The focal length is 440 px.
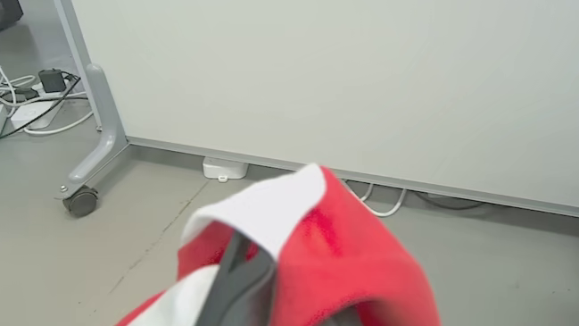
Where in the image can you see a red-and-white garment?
(372,266)

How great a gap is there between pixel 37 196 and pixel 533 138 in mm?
957

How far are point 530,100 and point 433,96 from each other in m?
0.135

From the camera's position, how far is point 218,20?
0.721 metres

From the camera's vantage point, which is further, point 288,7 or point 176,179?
point 176,179

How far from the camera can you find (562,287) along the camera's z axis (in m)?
0.677

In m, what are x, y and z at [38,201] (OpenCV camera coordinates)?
(-0.538, 0.082, 0.915)

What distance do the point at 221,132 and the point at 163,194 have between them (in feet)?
0.615

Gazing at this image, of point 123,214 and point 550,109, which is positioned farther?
point 123,214

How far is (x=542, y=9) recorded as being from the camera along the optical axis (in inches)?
22.11

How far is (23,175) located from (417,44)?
90.2 cm

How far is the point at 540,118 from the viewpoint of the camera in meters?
0.642

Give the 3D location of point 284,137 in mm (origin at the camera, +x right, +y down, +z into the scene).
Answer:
(-11, -46, 820)

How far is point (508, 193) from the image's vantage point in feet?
2.401

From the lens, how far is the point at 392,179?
0.792 meters

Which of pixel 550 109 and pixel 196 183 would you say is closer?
pixel 550 109

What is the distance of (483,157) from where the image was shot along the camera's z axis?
0.707 meters

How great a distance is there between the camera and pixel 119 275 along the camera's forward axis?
737mm
